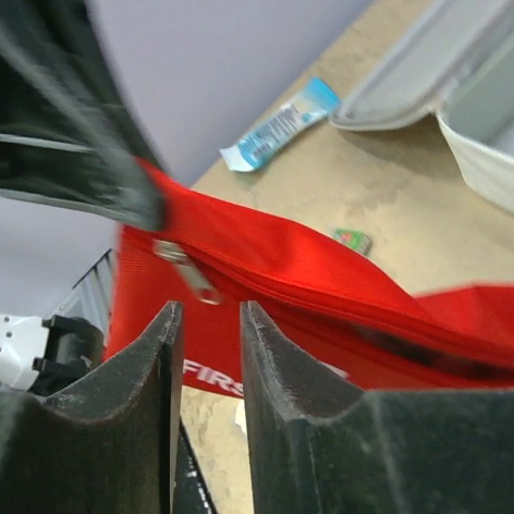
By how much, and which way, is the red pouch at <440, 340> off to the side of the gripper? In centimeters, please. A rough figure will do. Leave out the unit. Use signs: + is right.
8

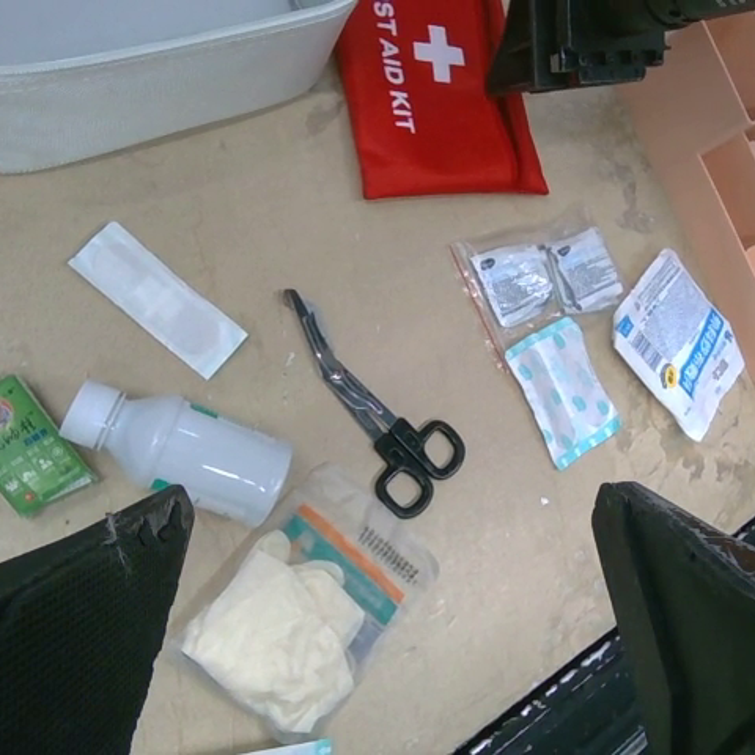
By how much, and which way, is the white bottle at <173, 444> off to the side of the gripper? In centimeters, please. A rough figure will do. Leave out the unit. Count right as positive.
-11

